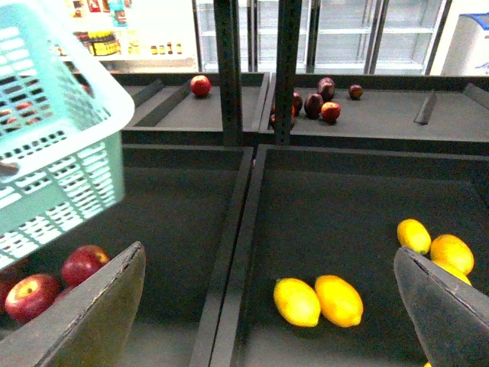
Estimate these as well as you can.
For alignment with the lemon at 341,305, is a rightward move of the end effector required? Yes
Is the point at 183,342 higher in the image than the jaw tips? No.
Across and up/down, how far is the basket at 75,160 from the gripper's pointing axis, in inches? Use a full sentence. To center the basket at 75,160 on the tool axis, the gripper moves 7.7 in left and 2.8 in down.
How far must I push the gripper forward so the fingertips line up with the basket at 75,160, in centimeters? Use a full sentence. Counting only the direction the gripper points, the basket at 75,160 is ahead of the jaw tips by 22.8 cm.
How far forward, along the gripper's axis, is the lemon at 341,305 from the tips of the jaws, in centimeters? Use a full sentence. The gripper's remaining advance to be level with the lemon at 341,305 is 24.8 cm.
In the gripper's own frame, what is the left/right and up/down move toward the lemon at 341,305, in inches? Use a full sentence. The in-plane displacement from the gripper axis to the lemon at 341,305 amounts to 5.8 in right and 13.2 in down.
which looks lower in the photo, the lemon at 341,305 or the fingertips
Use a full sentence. The lemon at 341,305 is lower in the photo.
